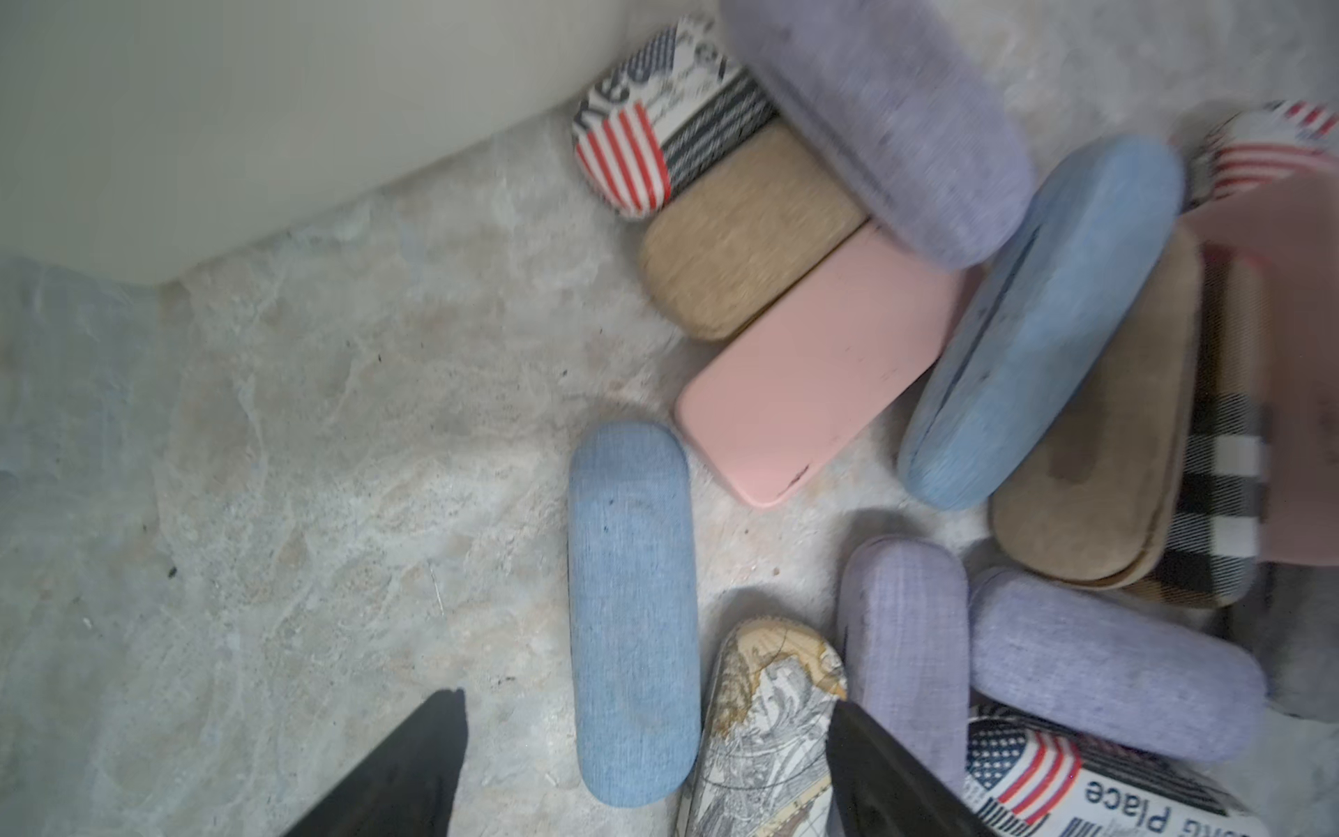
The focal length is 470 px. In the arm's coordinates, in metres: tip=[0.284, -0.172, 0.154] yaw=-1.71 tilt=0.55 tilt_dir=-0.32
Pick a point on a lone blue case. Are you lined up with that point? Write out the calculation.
Lone blue case: pixel (631, 580)
Going straight down, the gripper lands at: (623, 581)
Gap right in the image: about 0.003 m
Gap up in the image: about -0.001 m
Image right, in the arm's axes = (cos(yaw), sin(yaw)) = (cos(-1.71), sin(-1.71)) = (-0.139, -0.990)
Image up, in the arm's axes = (-sin(yaw), cos(yaw)) = (0.990, -0.139)
Move = gap right * image right + gap up * image up = 0.003 * (-0.139, -0.990) + (-0.001) * (0.990, -0.139) = (-0.001, -0.003) m
Goal = tip + move = (0.284, -0.172) + (-0.001, -0.003) = (0.283, -0.175) m
Length of the move = sqrt((-0.001)^2 + (-0.003)^2) = 0.003 m
Lined up (within 0.02 m)? 0.003 < 0.02, so yes
